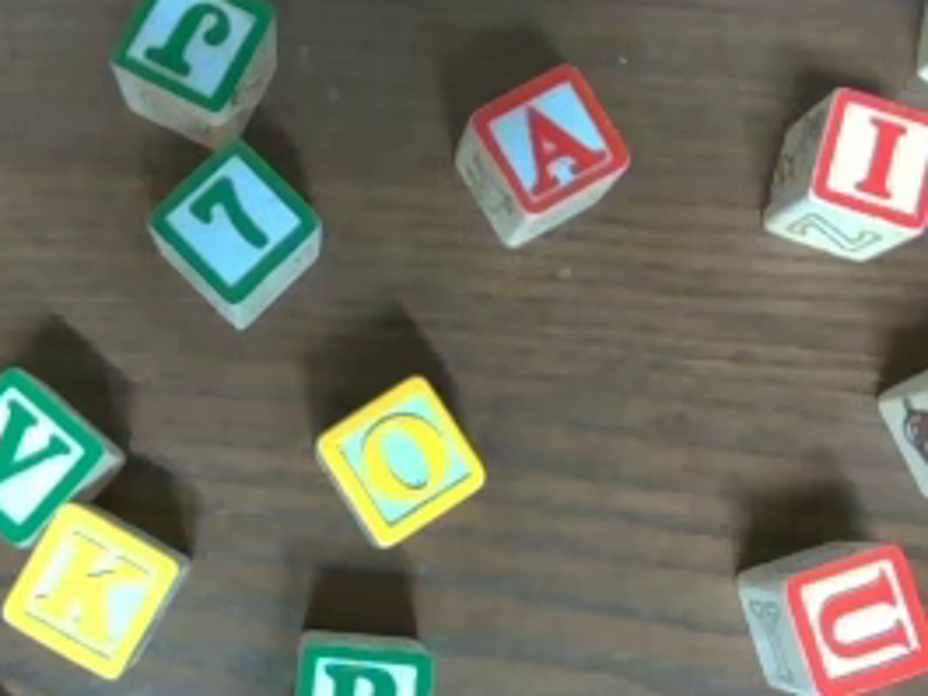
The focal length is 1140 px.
(1) Can you tell whether the yellow cube at (397, 456) is broader than 0.05 m? (Y/N)
Solution: N
(2) What's the range from the camera to the yellow cube at (397, 456) (m)?
Solution: 0.259 m
